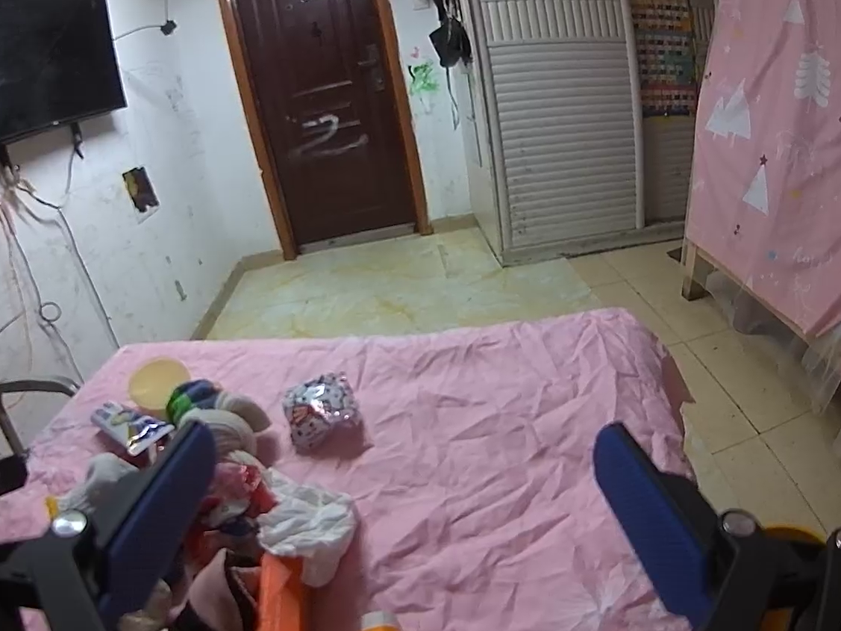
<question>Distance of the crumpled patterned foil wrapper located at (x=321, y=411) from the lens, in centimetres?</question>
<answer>31.6cm</answer>
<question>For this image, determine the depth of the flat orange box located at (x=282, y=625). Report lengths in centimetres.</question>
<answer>17.7cm</answer>
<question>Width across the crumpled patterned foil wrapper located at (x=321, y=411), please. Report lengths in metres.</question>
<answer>0.053m</answer>
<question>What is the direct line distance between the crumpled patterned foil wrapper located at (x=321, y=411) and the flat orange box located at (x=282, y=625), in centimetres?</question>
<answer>16.0cm</answer>
